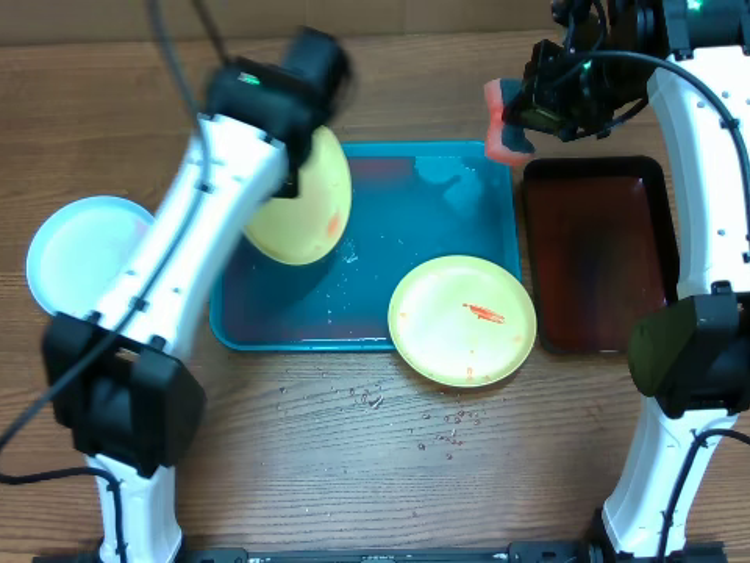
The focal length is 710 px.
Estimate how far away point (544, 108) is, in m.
0.671
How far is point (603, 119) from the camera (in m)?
0.707
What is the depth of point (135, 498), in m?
0.565
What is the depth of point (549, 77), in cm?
67.6
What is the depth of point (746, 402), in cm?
54.2
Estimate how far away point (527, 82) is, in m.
0.729
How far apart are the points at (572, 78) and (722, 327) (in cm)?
28.9
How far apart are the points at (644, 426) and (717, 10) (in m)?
0.331
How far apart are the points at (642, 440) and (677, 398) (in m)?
0.089
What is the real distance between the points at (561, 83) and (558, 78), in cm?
0.7
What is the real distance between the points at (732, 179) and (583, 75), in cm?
19.9
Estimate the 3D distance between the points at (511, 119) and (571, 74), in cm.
10.1
